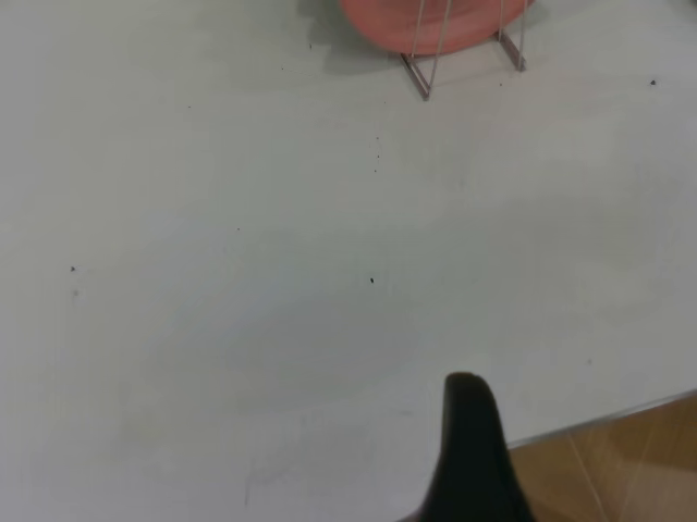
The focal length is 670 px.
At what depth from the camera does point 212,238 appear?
48.7 centimetres

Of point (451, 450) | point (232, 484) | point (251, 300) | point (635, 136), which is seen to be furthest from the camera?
point (635, 136)

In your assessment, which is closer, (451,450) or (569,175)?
(451,450)

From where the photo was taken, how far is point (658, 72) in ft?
1.774

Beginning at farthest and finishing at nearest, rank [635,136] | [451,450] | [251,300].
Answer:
[635,136]
[251,300]
[451,450]

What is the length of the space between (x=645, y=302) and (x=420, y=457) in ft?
0.606

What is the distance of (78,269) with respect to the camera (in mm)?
479

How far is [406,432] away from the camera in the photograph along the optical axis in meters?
0.419

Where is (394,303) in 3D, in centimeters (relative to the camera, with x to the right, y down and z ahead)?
(2.7, 2.4, 45.8)

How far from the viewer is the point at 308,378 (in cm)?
43.7

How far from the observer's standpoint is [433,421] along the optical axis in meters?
0.421

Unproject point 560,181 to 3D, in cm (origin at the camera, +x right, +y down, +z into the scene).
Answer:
(15.2, -6.6, 49.8)

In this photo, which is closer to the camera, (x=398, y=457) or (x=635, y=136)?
(x=398, y=457)

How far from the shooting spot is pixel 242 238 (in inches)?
19.12

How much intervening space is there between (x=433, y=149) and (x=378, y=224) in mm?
79

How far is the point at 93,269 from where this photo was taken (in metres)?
0.479

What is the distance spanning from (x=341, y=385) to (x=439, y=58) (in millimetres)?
291

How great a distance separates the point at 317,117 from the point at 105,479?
0.303 metres

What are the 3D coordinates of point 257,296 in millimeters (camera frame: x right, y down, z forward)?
(-69, 19, 465)

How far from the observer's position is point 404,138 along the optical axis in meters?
0.521

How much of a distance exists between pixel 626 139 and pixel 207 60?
0.343 m

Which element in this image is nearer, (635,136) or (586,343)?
(586,343)

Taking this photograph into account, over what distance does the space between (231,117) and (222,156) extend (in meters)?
0.037
